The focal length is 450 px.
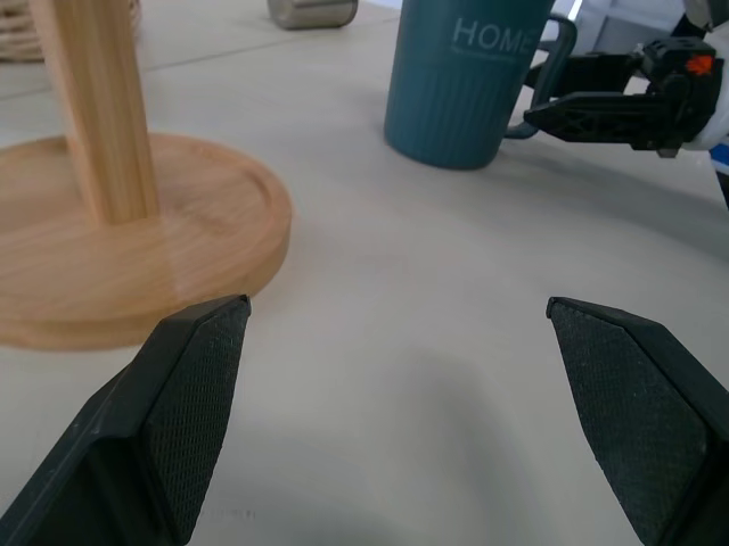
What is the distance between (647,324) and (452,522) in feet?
0.212

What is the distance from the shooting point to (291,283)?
6.48 inches

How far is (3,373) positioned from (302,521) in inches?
3.58

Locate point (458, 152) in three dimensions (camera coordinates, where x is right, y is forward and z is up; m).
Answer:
(0.054, 0.256, 0.069)

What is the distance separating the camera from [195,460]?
0.233 ft

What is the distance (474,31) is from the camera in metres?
0.215

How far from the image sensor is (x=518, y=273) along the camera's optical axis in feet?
0.624

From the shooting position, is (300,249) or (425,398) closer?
(425,398)

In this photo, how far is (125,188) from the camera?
0.154 meters

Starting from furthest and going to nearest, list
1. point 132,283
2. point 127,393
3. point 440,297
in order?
1. point 440,297
2. point 132,283
3. point 127,393

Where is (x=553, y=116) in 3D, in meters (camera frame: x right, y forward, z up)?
(0.110, 0.261, 0.093)

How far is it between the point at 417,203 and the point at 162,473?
18.6cm

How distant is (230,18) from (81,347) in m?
0.454

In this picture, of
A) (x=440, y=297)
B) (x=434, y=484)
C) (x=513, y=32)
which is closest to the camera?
(x=434, y=484)

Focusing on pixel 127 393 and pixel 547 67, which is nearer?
pixel 127 393

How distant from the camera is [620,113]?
9.67 inches

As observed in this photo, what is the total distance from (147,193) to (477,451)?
14.0cm

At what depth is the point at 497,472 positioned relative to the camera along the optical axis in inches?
4.63

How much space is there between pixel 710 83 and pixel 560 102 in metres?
0.072

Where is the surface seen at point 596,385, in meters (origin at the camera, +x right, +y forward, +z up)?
(0.044, 0.084, -0.021)

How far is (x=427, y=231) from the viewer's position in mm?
206

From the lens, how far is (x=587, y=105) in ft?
0.814

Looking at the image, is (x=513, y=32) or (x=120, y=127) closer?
(x=120, y=127)
